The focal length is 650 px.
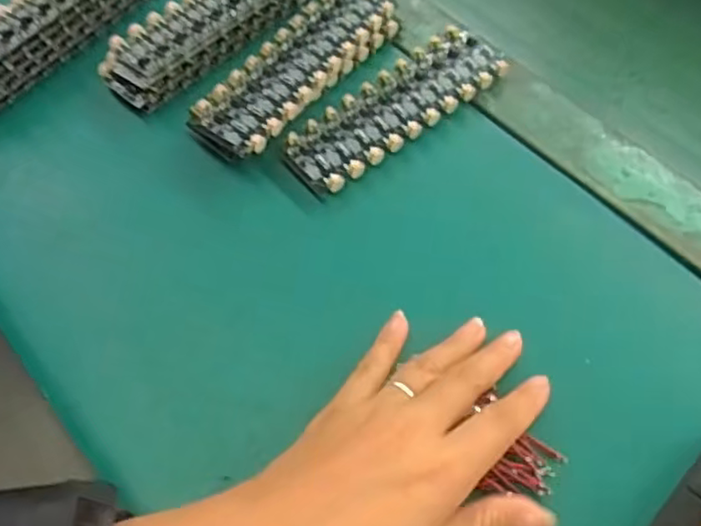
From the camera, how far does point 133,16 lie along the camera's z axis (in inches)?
18.61

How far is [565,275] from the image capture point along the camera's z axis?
385mm

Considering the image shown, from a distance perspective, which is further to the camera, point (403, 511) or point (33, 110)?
point (33, 110)

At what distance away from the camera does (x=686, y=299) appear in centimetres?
35.8

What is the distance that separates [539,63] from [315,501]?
0.342 m

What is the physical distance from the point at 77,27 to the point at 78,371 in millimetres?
247

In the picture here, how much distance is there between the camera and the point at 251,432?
31.8 centimetres

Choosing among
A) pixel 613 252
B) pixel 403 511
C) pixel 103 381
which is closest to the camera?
pixel 403 511

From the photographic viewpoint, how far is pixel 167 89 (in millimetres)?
425

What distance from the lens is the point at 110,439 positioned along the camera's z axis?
317 millimetres

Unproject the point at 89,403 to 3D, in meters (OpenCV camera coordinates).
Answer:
(-0.131, 0.070, 0.326)

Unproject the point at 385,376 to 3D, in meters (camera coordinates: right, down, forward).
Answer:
(0.017, 0.054, 0.313)

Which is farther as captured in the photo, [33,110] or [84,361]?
[33,110]

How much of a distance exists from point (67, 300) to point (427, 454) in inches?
8.40

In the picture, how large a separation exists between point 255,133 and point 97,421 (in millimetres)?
184

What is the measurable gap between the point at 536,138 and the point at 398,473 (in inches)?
9.51

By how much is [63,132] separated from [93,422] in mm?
200

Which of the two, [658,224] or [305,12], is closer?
[658,224]

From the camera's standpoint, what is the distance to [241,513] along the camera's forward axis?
0.820 ft

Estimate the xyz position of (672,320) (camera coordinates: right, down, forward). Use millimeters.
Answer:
(179, 32, 362)

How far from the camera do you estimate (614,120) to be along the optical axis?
43.1 cm

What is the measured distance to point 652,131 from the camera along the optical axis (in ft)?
1.403

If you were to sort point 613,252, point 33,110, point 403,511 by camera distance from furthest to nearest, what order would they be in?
point 33,110 > point 613,252 > point 403,511
